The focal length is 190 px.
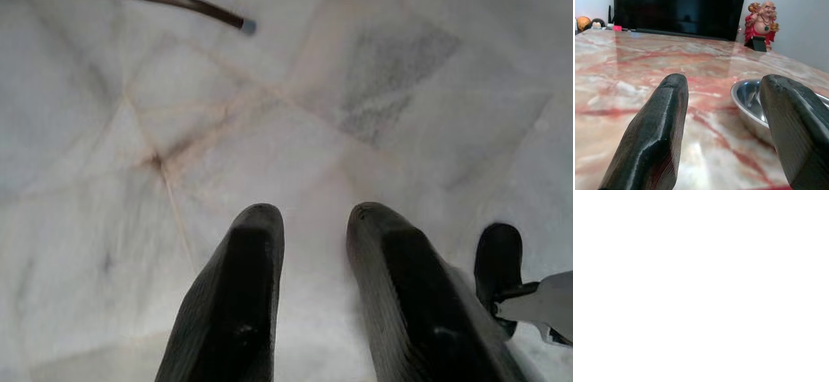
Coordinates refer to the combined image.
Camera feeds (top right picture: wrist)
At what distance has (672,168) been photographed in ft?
0.20

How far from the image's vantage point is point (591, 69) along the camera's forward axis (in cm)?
39.1

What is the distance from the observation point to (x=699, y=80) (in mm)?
417

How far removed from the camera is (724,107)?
0.32m

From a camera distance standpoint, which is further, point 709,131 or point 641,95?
point 641,95

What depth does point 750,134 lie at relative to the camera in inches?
10.11

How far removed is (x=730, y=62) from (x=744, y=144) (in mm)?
414

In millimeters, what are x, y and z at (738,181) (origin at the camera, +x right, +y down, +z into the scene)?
(35, 82, 186)

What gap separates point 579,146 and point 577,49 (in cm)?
42.9

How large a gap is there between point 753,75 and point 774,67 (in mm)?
172

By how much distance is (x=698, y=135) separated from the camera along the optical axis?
23.9 centimetres

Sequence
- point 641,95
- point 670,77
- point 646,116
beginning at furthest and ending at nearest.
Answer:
point 641,95 > point 670,77 > point 646,116

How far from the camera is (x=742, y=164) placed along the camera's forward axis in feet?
0.68

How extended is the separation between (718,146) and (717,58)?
0.46 m

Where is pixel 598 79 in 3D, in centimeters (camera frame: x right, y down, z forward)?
(-19.5, -3.0, 35.4)

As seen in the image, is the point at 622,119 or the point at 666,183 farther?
the point at 622,119

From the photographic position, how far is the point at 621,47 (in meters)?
0.60

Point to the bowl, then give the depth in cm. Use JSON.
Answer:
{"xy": [752, 101], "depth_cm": 31.5}
